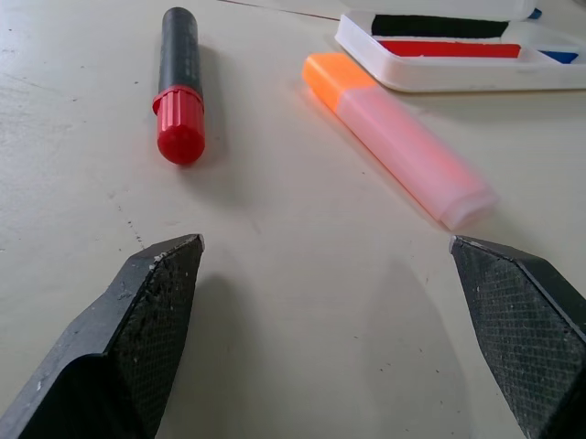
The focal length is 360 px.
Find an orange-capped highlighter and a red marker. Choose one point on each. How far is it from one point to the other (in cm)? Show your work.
Orange-capped highlighter: pixel (454, 196), depth ≈ 13.1 cm
Red marker: pixel (178, 104), depth ≈ 13.0 cm
Gap across the image ≈ 10.5 cm
Depth gap = 13.1 - 13.0 = 0.1 cm
Distance = sqrt(gap across the image^2 + depth gap^2) = sqrt(10.5^2 + 0.1^2) = 10.5 cm
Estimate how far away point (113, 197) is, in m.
0.117
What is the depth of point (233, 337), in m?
0.094
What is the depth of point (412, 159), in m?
0.141
